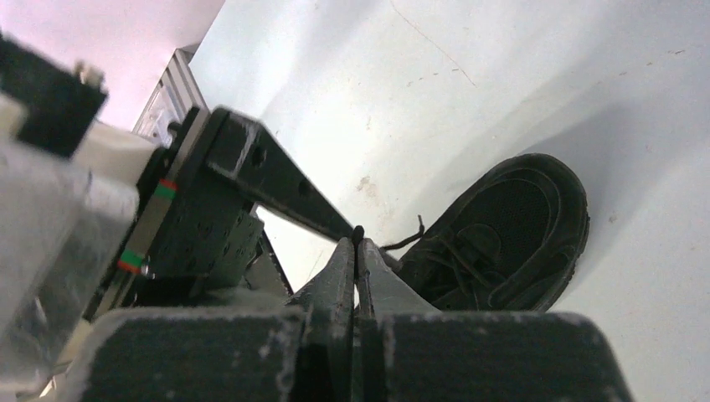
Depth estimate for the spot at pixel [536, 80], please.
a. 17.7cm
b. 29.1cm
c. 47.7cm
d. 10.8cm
b. 29.1cm
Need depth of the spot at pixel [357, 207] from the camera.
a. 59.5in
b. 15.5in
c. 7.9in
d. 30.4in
b. 15.5in
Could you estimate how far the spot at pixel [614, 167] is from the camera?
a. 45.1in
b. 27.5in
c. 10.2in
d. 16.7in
c. 10.2in
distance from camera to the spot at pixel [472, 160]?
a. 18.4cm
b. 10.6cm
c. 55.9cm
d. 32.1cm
d. 32.1cm
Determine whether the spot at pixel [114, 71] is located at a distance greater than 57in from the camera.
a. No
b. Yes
a. No
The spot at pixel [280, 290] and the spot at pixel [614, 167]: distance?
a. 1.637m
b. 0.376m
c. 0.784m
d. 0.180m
b. 0.376m
